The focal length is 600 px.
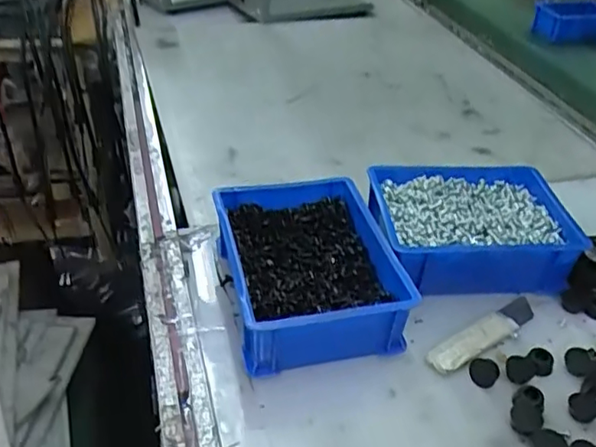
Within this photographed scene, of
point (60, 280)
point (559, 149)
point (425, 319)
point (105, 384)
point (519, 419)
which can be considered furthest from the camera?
point (60, 280)

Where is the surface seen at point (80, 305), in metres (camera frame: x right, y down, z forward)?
(-0.502, 0.189, 1.403)

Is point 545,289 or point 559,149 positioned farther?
point 559,149

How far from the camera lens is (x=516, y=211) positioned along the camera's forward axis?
0.63 meters

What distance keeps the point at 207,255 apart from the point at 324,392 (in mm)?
201

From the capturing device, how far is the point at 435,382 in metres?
0.50

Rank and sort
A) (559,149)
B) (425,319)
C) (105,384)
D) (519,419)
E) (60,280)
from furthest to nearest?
1. (60,280)
2. (105,384)
3. (559,149)
4. (425,319)
5. (519,419)

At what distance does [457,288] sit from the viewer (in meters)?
0.59

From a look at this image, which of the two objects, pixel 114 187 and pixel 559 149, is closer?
pixel 559 149

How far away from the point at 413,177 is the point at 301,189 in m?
0.13

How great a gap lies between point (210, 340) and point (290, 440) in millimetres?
120

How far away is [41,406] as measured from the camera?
1107mm

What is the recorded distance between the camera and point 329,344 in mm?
503

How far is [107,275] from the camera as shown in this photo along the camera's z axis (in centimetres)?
134.3

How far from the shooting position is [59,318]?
4.258 ft

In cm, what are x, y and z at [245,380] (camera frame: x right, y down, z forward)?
(-4.4, 13.0, 49.8)

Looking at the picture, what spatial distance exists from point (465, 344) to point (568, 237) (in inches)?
6.52

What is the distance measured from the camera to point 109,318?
4.619 feet

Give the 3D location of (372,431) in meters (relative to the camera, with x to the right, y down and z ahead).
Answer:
(0.057, 0.160, 0.460)

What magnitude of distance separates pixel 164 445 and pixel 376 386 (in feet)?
0.57

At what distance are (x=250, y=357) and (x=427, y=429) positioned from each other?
0.495 ft

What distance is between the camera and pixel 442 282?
584 mm

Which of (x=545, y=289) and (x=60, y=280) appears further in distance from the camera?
(x=60, y=280)
